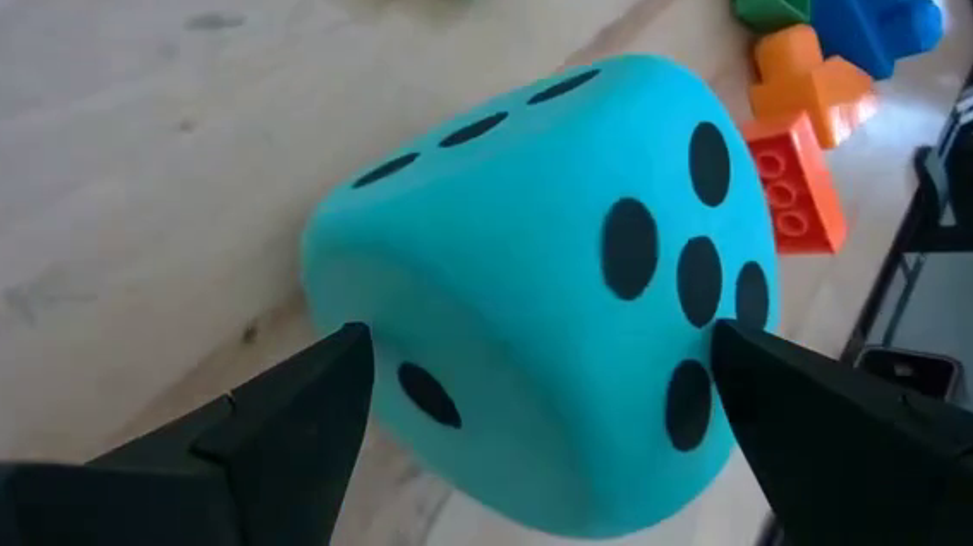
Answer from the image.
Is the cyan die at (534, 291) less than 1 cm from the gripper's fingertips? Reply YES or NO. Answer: NO
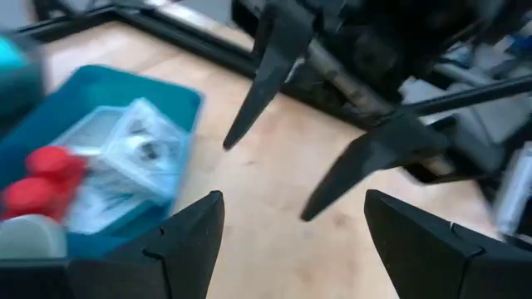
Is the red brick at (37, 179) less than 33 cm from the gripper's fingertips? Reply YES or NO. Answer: YES
